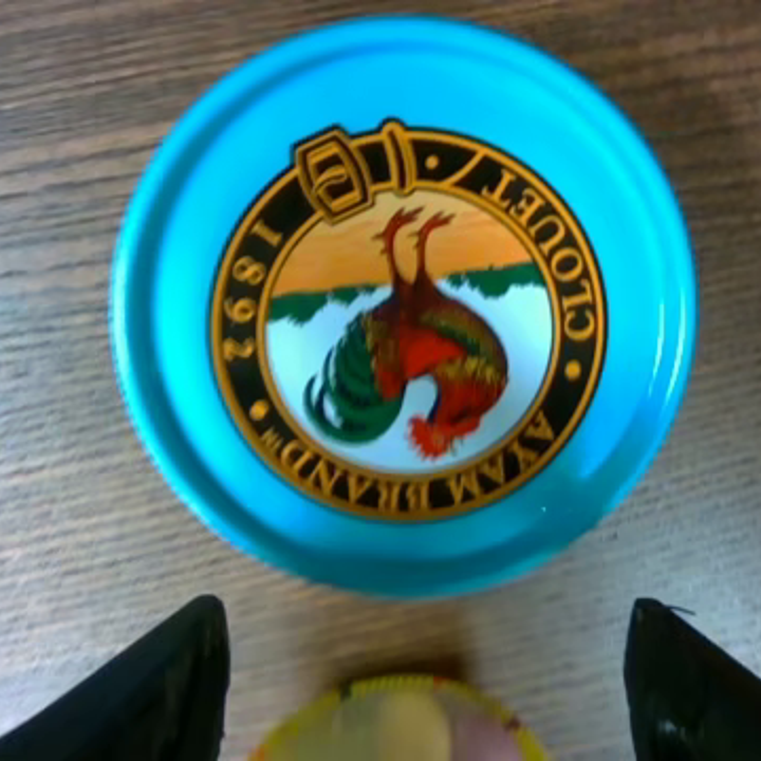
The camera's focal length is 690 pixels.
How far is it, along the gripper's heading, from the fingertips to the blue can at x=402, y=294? Approximately 9 mm.
